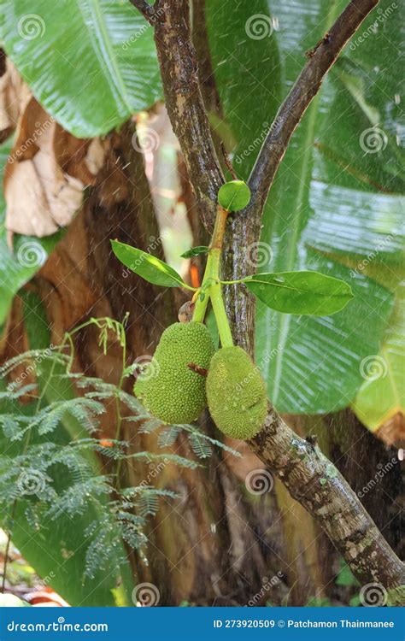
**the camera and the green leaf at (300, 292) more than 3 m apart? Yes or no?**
no

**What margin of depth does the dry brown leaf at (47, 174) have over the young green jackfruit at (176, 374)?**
The dry brown leaf at (47, 174) is farther by 0.61 m.

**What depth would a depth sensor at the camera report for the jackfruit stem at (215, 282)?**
1.31 m from the camera.

